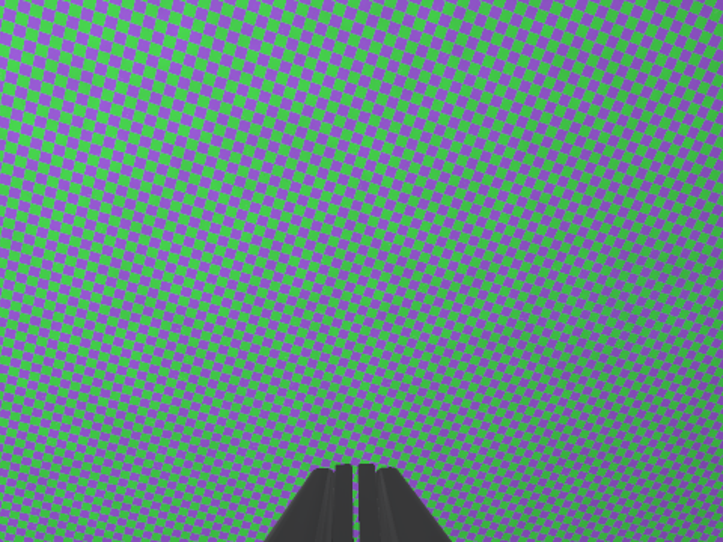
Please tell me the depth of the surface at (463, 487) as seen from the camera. about 124.1 centimeters
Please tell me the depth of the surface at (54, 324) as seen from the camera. about 106.8 centimeters
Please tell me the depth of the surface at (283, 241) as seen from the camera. about 106.0 centimeters
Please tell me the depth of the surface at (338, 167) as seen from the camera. about 103.0 centimeters
